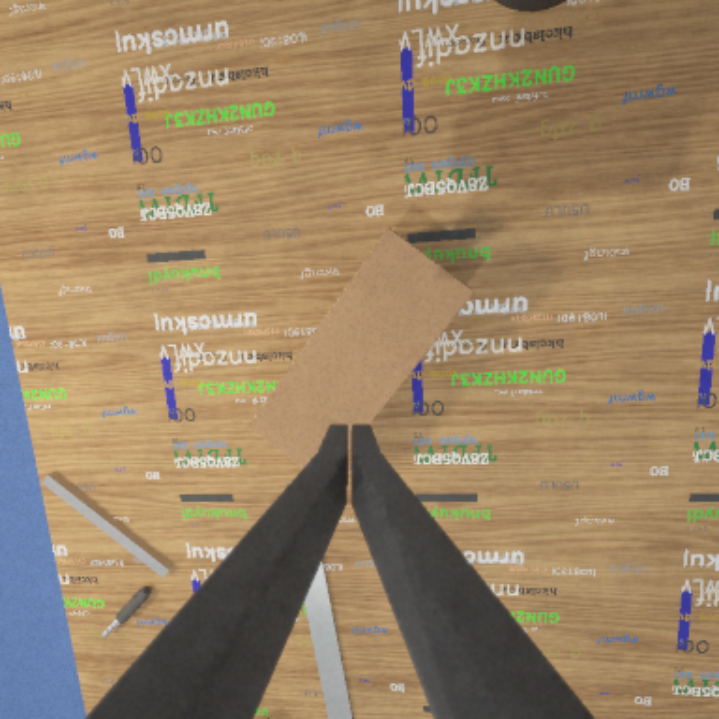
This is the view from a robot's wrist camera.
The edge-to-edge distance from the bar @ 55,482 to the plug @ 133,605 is 0.023 m.
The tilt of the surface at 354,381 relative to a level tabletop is 0°.
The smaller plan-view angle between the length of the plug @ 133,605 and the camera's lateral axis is 48°.
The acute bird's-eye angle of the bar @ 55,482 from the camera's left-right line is 39°.
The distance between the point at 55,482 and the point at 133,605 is 0.135 m.
